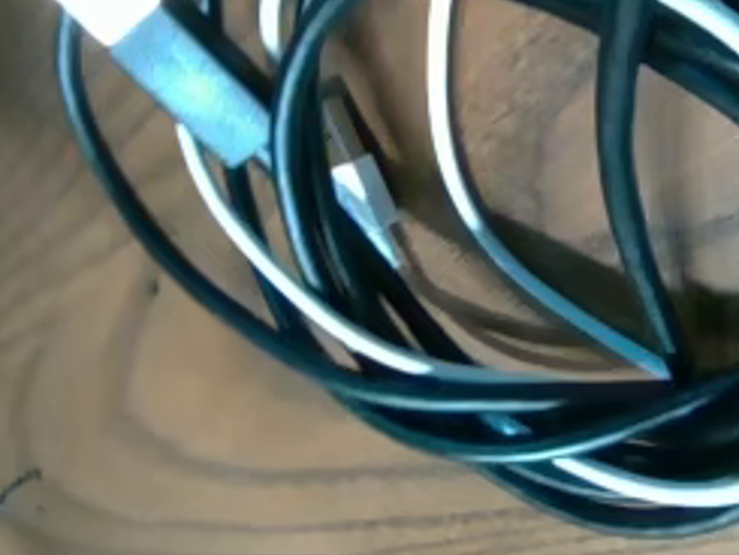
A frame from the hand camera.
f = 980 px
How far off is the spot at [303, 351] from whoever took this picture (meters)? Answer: 0.172 meters.
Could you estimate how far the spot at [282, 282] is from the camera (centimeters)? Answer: 16.3 centimeters.
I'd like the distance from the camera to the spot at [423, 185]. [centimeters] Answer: 17.3 centimeters.
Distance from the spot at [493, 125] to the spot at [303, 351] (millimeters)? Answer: 51 millimeters.
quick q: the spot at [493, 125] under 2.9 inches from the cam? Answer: No.
